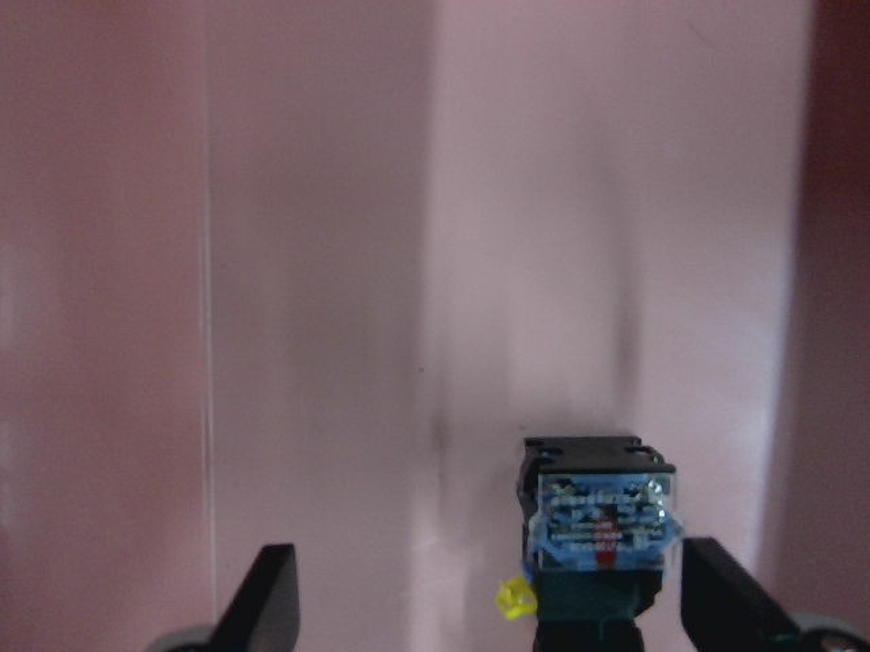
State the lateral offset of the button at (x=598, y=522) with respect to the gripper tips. 1.0 in to the right
